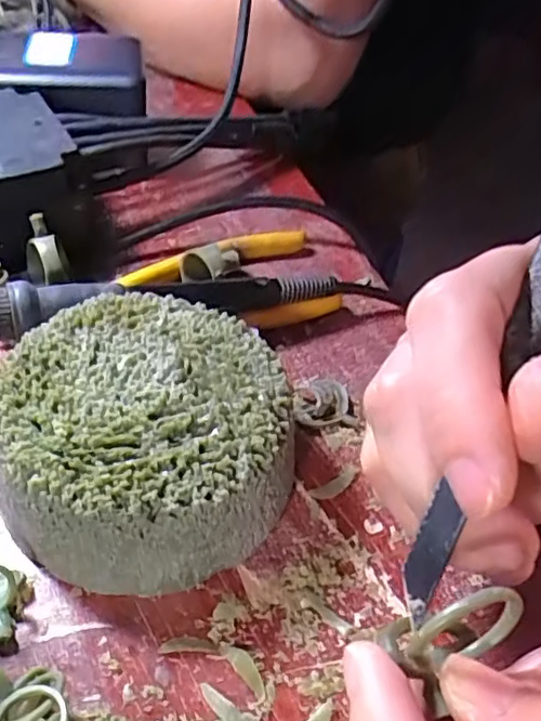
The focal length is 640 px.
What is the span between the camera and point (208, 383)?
8.61 inches

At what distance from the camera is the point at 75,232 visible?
0.318m

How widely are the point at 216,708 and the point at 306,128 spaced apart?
0.342 m

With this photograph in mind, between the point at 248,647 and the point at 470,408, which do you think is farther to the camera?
the point at 248,647

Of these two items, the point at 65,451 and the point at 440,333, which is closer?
the point at 440,333

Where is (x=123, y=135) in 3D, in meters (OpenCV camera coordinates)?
(-0.073, -0.102, 0.340)

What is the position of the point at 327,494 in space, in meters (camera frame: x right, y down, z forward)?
(0.022, 0.052, 0.242)

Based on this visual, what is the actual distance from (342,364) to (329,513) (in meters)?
0.082

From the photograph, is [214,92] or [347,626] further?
[214,92]

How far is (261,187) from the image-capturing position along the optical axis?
40.1 centimetres

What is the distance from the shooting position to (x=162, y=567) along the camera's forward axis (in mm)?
194

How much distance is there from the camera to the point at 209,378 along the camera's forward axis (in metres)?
0.220

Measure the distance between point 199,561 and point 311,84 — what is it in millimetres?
334

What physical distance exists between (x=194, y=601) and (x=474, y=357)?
12.4cm

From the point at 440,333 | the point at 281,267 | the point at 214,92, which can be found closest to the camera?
the point at 440,333

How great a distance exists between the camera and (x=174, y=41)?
1.528 ft

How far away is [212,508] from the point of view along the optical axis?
0.189 metres

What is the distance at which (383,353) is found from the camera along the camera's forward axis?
0.306m

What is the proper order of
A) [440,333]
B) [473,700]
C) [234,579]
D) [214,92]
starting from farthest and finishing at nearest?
[214,92]
[234,579]
[440,333]
[473,700]

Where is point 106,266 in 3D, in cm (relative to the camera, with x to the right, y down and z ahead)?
(-8.2, -4.3, 33.0)

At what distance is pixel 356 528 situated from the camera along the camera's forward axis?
23.2 cm

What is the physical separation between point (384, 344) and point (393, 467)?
0.169 meters

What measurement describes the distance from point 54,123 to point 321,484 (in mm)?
210
